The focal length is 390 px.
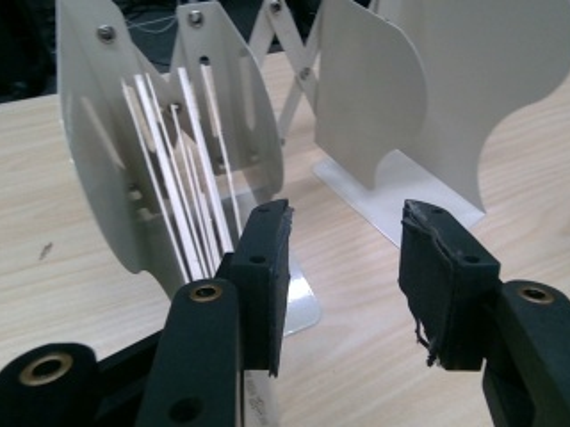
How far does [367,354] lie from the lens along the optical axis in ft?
0.814

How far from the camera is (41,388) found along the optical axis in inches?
2.11

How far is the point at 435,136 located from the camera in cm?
32.3

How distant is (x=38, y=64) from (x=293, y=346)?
1.458 metres

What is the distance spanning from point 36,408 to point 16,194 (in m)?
0.355

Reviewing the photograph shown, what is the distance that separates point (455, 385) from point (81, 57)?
28.0cm

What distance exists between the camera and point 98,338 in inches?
10.30

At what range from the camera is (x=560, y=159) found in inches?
14.12

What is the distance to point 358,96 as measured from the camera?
0.268 meters

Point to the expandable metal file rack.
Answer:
[168,169]

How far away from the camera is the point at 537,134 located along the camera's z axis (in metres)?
0.383

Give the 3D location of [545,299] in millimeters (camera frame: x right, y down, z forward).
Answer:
(46, 15, 64)

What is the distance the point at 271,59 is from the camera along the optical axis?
478 mm

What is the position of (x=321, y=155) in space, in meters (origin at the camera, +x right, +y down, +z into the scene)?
(0.036, -0.055, 0.369)

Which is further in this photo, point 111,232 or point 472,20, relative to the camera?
point 472,20

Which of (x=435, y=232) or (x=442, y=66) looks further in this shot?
(x=442, y=66)

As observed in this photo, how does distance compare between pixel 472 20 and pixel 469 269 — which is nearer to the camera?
pixel 469 269

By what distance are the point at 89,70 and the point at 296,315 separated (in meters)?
0.192
